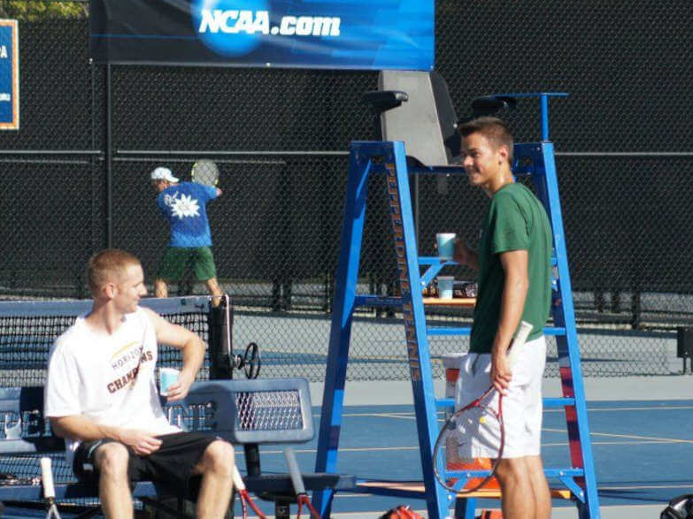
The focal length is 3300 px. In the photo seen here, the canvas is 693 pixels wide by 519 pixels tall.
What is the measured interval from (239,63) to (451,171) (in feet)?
42.6

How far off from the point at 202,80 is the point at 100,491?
30.3 m

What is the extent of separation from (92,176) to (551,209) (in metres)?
15.0

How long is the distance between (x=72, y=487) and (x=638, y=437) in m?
9.85

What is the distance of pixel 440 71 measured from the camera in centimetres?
4016

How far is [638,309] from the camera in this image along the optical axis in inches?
1538

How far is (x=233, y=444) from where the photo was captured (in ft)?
43.9

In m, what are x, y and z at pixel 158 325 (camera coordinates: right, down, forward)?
(-0.73, 0.26, 12.77)

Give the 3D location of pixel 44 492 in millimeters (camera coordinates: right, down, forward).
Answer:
(-1058, 819, 11551)

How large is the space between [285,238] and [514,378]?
1151 inches

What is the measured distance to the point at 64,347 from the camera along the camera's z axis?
39.4 feet

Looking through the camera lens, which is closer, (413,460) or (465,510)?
(465,510)

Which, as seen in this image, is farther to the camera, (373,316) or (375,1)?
(373,316)

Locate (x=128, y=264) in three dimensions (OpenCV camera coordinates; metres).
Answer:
(-0.80, 0.02, 12.10)

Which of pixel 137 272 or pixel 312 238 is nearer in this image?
pixel 137 272

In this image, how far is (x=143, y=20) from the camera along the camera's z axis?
88.0ft

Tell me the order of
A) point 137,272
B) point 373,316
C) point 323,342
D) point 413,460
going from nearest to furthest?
1. point 137,272
2. point 413,460
3. point 323,342
4. point 373,316

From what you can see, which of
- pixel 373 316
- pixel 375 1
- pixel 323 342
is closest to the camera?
pixel 375 1

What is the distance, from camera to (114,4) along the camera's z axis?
87.6 ft

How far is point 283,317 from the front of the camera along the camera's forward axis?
41.3 meters

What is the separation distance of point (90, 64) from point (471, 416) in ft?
47.6

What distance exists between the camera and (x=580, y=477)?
1391cm

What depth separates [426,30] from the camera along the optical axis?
93.4ft
